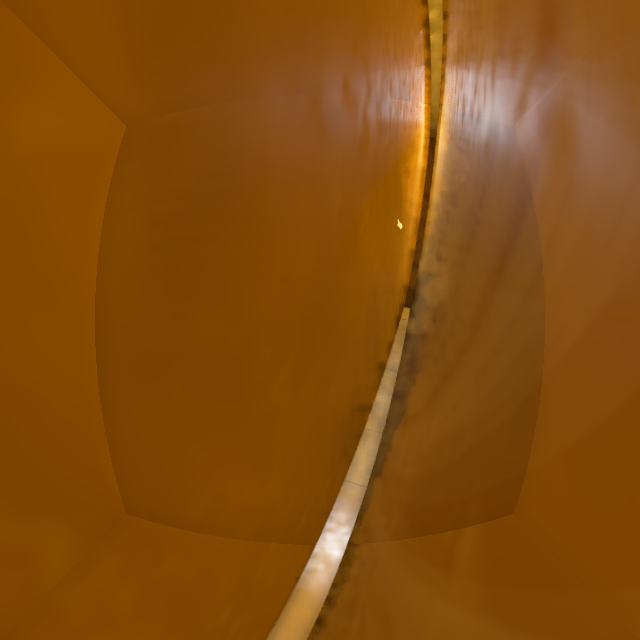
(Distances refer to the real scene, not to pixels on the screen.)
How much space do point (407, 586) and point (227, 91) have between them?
0.651 feet

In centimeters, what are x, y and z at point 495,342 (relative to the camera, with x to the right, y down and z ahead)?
(6.6, 0.8, 9.3)

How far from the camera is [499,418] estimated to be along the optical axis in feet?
0.233

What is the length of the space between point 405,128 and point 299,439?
24.50 inches

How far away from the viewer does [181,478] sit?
0.092 m

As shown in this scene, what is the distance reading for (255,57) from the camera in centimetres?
7.2

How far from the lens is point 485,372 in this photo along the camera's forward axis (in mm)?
97

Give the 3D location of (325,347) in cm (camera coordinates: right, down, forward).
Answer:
(0.5, 2.5, 25.7)

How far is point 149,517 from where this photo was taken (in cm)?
7.4

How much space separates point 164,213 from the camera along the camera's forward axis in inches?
2.56

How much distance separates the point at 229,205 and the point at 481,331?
11.7 cm

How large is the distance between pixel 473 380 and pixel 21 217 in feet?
0.503

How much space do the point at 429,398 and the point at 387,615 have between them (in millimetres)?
171

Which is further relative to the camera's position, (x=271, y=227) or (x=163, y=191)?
(x=271, y=227)

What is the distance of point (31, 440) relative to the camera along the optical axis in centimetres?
3.6

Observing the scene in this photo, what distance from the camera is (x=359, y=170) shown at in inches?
9.23

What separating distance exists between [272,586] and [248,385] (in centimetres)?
41.0

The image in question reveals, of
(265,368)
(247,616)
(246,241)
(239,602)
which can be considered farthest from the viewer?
(247,616)

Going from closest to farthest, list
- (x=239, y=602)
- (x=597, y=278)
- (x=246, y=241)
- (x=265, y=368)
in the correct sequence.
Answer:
(x=597, y=278), (x=246, y=241), (x=265, y=368), (x=239, y=602)

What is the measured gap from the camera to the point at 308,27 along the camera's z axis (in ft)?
0.296

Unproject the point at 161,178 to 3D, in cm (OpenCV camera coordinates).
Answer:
(-4.1, -3.7, 6.0)

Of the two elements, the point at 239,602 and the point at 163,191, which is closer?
the point at 163,191

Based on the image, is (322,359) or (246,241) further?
(322,359)
